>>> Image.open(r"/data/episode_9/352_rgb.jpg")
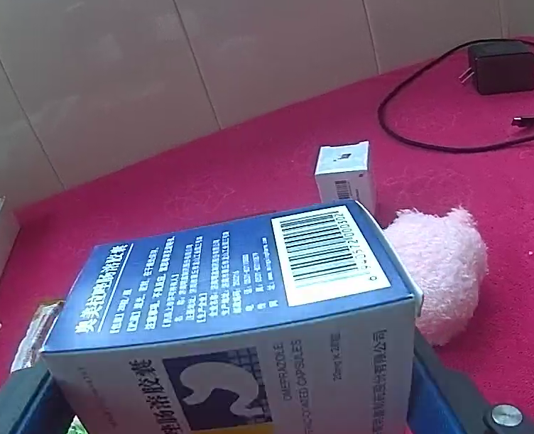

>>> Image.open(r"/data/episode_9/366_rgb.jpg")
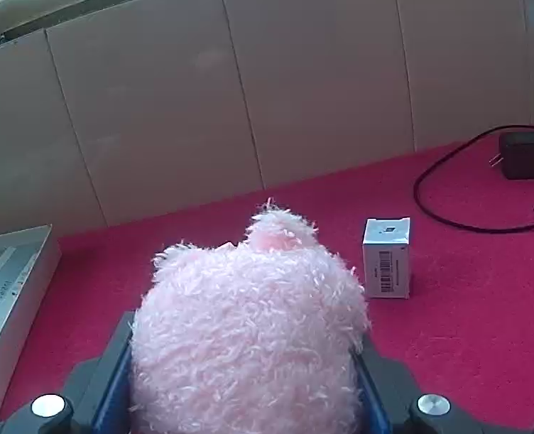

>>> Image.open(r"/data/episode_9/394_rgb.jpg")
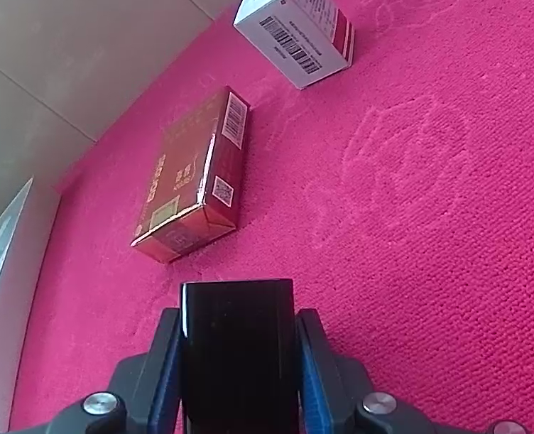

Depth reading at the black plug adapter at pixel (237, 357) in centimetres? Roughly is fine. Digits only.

10

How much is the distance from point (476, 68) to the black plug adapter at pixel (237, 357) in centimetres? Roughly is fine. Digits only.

13

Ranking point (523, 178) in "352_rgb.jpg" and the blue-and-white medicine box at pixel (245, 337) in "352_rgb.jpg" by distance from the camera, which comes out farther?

point (523, 178) in "352_rgb.jpg"

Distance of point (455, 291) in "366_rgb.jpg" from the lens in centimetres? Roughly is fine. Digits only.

30

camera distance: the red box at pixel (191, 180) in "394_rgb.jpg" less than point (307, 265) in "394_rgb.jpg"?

no

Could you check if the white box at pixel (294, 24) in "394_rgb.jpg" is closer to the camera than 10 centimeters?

no

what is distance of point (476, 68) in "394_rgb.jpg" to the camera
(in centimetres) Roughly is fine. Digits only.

14

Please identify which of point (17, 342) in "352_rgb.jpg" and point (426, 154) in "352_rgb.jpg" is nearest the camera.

point (17, 342) in "352_rgb.jpg"

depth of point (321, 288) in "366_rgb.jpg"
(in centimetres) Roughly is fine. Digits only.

9

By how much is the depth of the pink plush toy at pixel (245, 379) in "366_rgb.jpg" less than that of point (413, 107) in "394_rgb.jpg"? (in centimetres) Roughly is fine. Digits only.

8

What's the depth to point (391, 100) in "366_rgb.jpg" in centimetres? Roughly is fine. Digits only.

50

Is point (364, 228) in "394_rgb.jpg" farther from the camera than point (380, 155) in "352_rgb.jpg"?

no

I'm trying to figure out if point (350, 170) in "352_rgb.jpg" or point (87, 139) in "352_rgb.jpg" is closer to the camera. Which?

point (350, 170) in "352_rgb.jpg"

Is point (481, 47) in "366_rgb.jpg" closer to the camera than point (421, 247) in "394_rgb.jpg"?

no

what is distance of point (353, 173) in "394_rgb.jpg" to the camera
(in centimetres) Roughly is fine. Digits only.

16

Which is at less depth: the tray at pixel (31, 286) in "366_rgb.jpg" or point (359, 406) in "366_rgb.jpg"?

point (359, 406) in "366_rgb.jpg"

